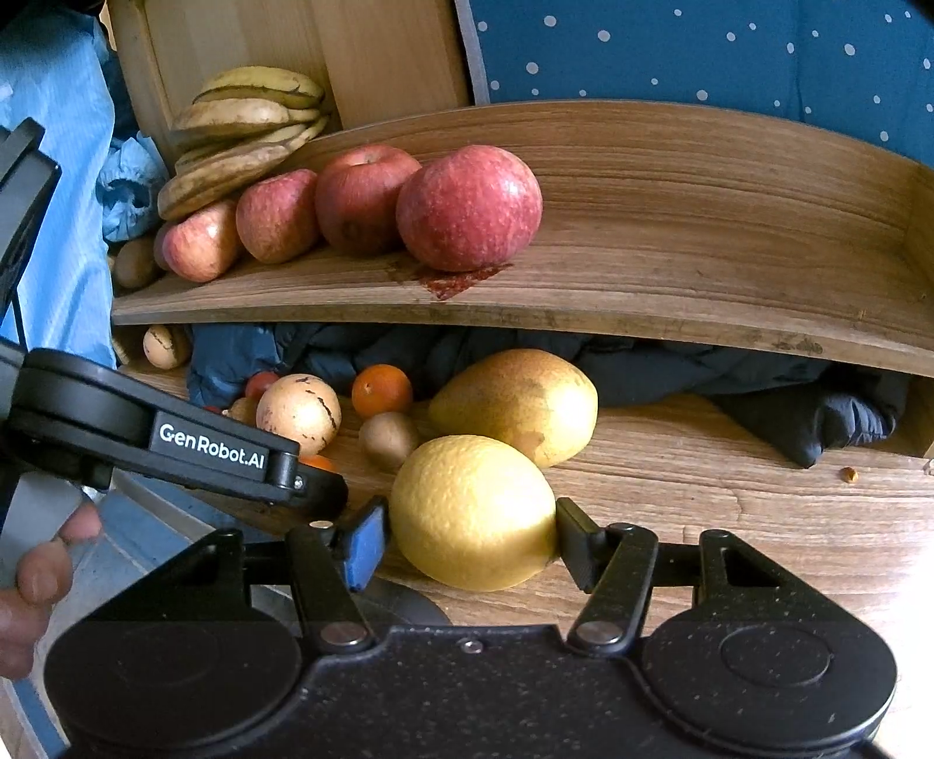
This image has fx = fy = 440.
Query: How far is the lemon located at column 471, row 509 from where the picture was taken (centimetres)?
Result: approximately 11.9cm
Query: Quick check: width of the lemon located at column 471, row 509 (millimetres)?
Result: approximately 50mm
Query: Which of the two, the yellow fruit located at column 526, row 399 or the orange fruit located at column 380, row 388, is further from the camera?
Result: the orange fruit
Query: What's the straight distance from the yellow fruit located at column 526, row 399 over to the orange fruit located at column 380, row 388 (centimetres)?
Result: approximately 8.5cm
